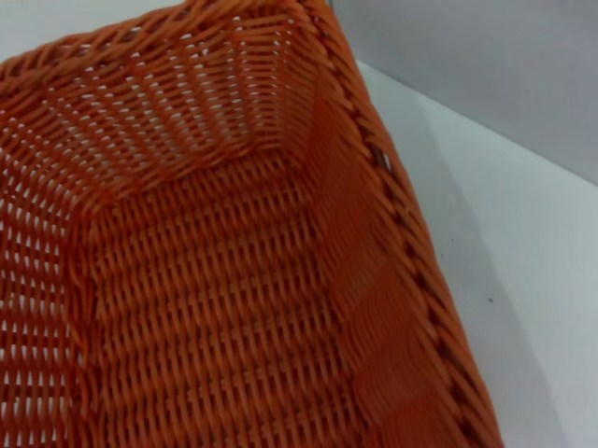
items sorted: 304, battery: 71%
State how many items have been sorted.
304 items

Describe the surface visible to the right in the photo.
It is a plain, pale surface with a few small dark specks.

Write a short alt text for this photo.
Empty orange woven basket

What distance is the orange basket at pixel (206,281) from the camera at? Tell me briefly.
Around 30.3 cm.

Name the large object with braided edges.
A woven basket

